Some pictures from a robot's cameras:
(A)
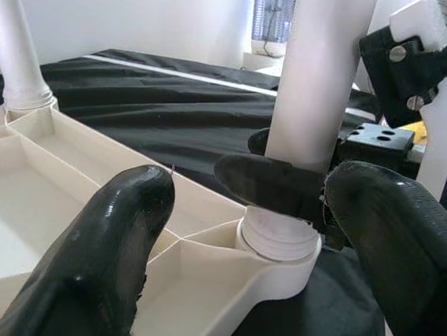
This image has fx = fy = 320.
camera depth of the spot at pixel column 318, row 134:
15.6 cm
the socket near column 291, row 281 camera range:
19.4 cm
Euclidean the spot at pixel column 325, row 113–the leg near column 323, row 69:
2.1 cm
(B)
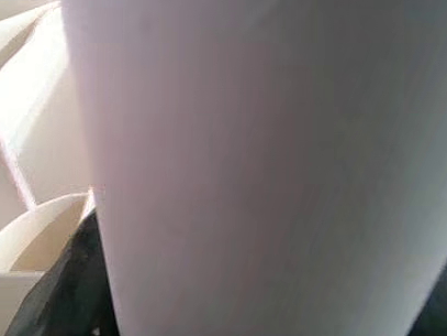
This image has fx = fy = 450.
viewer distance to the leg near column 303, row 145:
4.6 cm
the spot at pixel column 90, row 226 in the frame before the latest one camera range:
6.4 cm
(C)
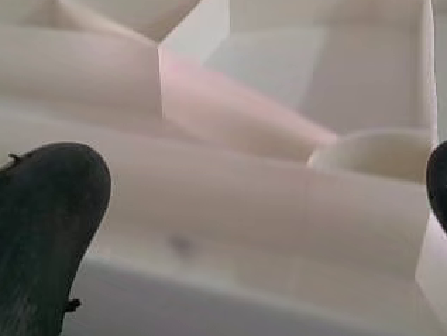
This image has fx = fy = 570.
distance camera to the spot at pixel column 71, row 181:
8.9 cm
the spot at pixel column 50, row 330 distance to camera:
8.0 cm
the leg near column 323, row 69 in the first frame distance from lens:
14.2 cm
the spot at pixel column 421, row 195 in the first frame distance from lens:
7.0 cm
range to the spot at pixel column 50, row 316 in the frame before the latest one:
5.7 cm
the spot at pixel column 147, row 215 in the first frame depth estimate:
8.0 cm
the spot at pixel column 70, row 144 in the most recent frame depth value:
9.8 cm
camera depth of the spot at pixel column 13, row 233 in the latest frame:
7.0 cm
